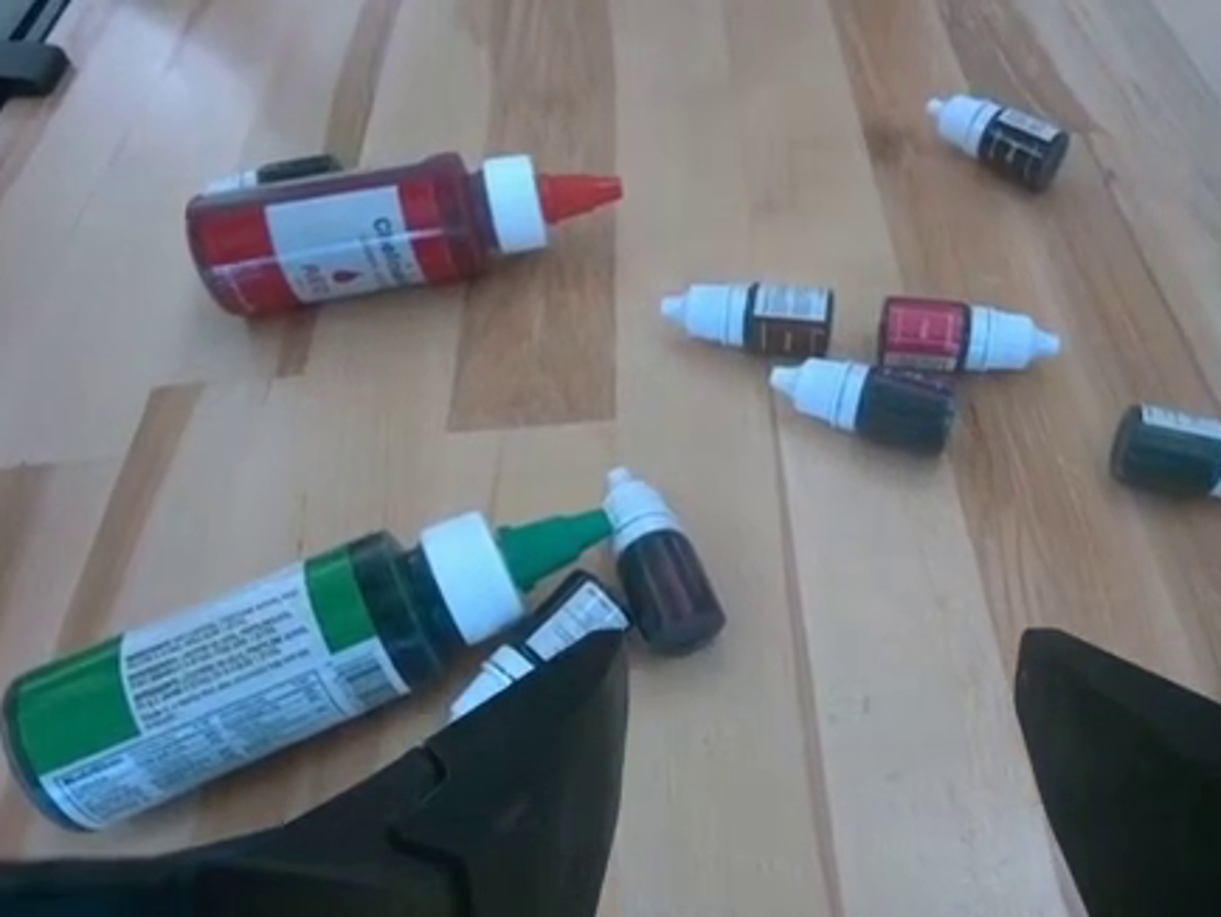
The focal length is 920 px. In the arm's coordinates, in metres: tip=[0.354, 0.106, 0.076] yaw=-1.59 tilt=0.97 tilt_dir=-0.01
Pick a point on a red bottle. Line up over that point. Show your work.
Red bottle: pixel (369, 234)
Spot straight below the gripper: (794, 857)
Error right in the image ≈ -0.116 m
Error up in the image ≈ 0.163 m
Image right, in the arm's axes = (cos(yaw), sin(yaw)) = (cos(-1.59), sin(-1.59)) = (-0.019, -1.000)
Image up, in the arm's axes = (-sin(yaw), cos(yaw)) = (1.000, -0.019)
Move = error right × image right + error up × image up = -0.116 × (-0.019, -1.000) + 0.163 × (1.000, -0.019) = (0.165, 0.113) m
New position = tip + move = (0.354, 0.106) + (0.165, 0.113) = (0.519, 0.219) m
Distance to move = √(0.165² + 0.113²) = 0.200 m
Lined up already (within 0.02 m)? 0.200 ≥ 0.02, so no
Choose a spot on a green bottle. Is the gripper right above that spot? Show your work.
Green bottle: pixel (257, 656)
Spot straight below the gripper: (794, 857)
Error right in the image ≈ -0.105 m
Error up in the image ≈ 0.030 m
Image right, in the arm's axes = (cos(yaw), sin(yaw)) = (cos(-1.59), sin(-1.59)) = (-0.019, -1.000)
Image up, in the arm's axes = (-sin(yaw), cos(yaw)) = (1.000, -0.019)
Move = error right × image right + error up × image up = -0.105 × (-0.019, -1.000) + 0.030 × (1.000, -0.019) = (0.032, 0.104) m
New position = tip + move = (0.354, 0.106) + (0.032, 0.104) = (0.386, 0.210) m
Distance to move = √(0.032² + 0.104²) = 0.109 m
Lined up (within 0.02 m)? 0.109 ≥ 0.02, so no
